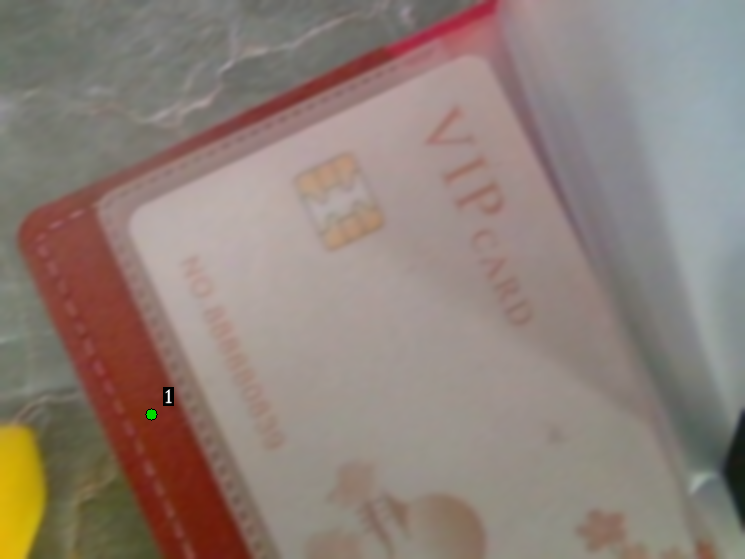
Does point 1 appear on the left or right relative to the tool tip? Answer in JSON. {"answer": "left"}
